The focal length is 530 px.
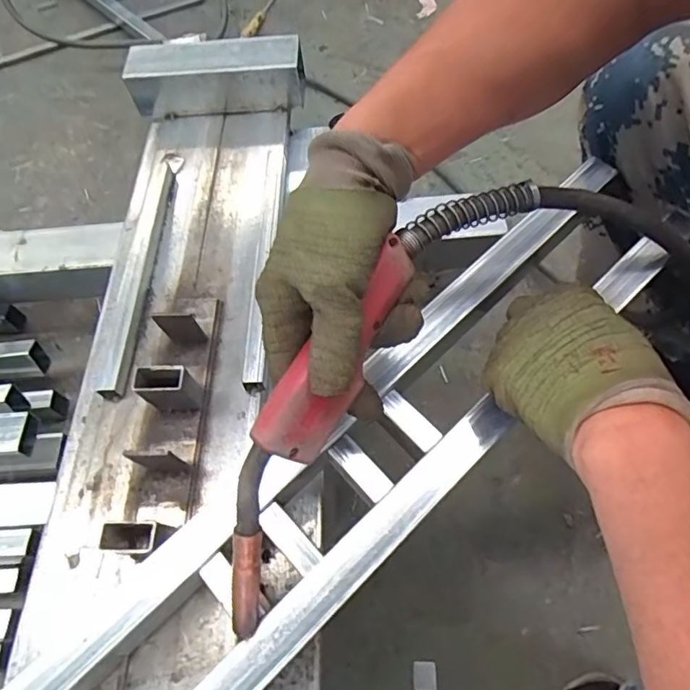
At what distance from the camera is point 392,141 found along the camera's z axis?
30.4 cm

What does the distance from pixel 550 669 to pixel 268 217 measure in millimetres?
604

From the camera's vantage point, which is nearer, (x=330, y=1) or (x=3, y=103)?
(x=3, y=103)

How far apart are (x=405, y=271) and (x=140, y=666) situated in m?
0.335

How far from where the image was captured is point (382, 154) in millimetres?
302

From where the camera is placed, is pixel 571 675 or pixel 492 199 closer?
pixel 492 199

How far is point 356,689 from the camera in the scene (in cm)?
62.4

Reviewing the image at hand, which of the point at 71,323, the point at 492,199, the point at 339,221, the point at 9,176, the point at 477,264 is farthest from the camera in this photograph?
the point at 9,176

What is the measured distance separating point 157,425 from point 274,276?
230 millimetres

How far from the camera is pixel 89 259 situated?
70.2 cm

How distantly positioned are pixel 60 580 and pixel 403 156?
40.7cm

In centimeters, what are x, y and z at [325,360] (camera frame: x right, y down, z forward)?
(-1.1, 0.8, 29.5)

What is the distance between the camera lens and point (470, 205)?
347 mm

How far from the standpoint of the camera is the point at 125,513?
432mm

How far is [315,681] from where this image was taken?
393mm

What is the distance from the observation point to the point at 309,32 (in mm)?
1127

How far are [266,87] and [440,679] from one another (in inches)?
28.32

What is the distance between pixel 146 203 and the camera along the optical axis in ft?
1.908

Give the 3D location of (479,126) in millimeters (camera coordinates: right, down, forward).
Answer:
(85, -139, 327)

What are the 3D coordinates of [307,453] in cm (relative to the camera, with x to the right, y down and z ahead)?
(-2.3, 6.5, 32.0)

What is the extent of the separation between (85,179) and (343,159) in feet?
2.767

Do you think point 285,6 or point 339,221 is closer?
point 339,221

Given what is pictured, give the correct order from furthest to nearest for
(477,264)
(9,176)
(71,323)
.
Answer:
(9,176) > (71,323) > (477,264)
